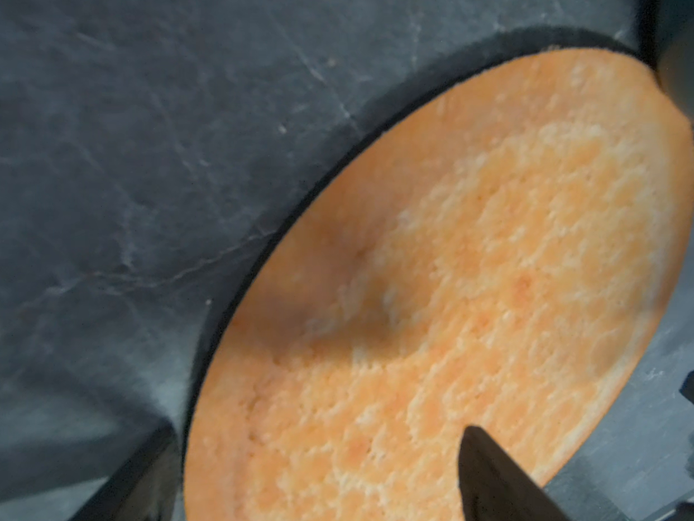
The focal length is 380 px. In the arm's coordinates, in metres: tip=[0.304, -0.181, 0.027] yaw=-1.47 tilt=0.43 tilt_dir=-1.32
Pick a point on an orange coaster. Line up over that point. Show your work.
Orange coaster: at (461, 292)
Going straight down, the gripper lands at: (296, 432)
Offset right in the image ≈ 0.049 m
Offset up in the image ≈ 0.030 m
Image right, in the arm's axes = (cos(yaw), sin(yaw)) = (cos(-1.47), sin(-1.47)) = (0.101, -0.995)
Image up, in the arm's axes = (-sin(yaw), cos(yaw)) = (0.995, 0.101)
Move = offset right · image right + offset up · image up = 0.049 · (0.101, -0.995) + 0.030 · (0.995, 0.101) = (0.035, -0.046) m
Target = tip + move = (0.304, -0.181) + (0.035, -0.046) = (0.339, -0.227) m
Length of the move = √(0.035² + (-0.046)²) = 0.058 m
Lined up before moving (within 0.02 m)? 0.058 ≥ 0.02, so no
